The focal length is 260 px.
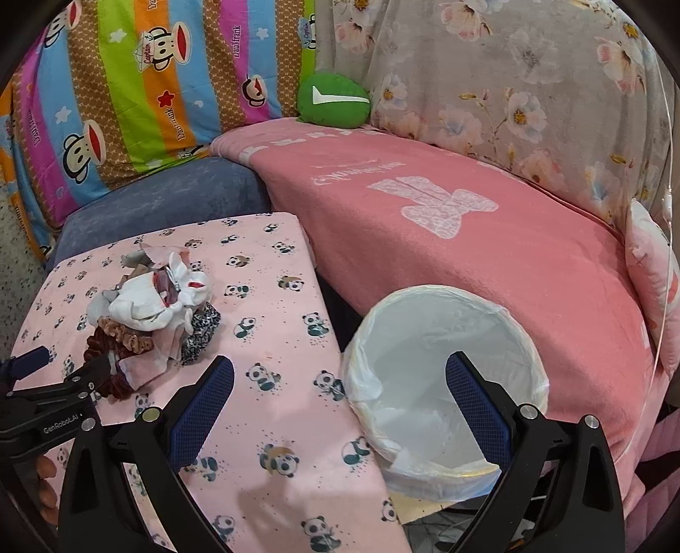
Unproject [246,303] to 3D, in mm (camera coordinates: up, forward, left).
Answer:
(-22, 326, 123)

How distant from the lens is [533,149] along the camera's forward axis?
62.0 cm

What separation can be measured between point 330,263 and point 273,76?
0.950 metres

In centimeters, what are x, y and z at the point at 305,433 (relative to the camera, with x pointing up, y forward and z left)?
(-13.4, 21.2, 3.2)

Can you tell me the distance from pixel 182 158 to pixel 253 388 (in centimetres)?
102.1

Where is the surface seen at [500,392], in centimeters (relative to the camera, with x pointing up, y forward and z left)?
(-3.8, 7.7, -5.7)

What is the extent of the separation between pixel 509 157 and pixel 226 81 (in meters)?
1.105

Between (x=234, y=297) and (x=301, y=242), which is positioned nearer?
(x=234, y=297)

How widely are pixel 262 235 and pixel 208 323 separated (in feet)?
0.746

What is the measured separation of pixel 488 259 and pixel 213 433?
0.426 metres

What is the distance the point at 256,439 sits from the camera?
203 mm

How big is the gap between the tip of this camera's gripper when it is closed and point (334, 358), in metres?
0.153

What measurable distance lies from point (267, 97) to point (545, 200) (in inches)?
45.13

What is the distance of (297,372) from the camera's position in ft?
0.851

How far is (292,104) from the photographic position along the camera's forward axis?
102.7cm

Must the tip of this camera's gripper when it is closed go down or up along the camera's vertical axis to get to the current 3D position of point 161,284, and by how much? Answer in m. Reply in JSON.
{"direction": "up", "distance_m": 0.038}

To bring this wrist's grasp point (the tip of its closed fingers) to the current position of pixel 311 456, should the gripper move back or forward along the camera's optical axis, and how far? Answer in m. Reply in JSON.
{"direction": "forward", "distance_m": 0.067}

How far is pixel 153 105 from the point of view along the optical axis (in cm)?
58.1

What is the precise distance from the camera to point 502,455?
59 millimetres

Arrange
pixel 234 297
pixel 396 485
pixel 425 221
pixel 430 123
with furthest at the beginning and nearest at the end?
pixel 430 123, pixel 425 221, pixel 234 297, pixel 396 485

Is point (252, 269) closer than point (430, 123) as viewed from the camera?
Yes

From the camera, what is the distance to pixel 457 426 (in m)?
0.375

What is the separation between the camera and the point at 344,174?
1.829 ft

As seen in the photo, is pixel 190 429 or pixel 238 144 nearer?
pixel 190 429

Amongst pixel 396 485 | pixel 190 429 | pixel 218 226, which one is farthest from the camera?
pixel 218 226

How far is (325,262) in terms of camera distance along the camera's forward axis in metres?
0.596

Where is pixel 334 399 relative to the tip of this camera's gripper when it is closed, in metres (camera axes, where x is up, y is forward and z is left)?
(-0.073, 0.110, 0.008)
